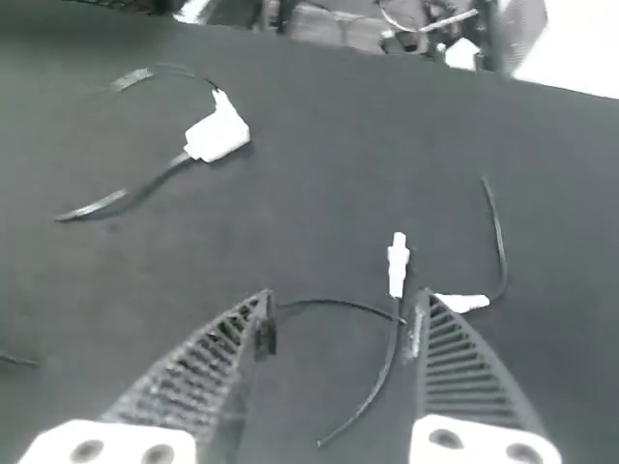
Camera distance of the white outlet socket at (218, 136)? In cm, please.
The depth at the white outlet socket at (218, 136) is 39.9 centimeters.

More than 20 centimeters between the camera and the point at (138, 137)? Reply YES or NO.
YES

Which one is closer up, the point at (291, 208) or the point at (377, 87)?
In the depth comparison of the point at (291, 208) and the point at (377, 87), the closer one is the point at (291, 208).

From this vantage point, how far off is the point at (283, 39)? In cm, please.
The range from the camera to the point at (283, 39) is 46.3 centimeters.

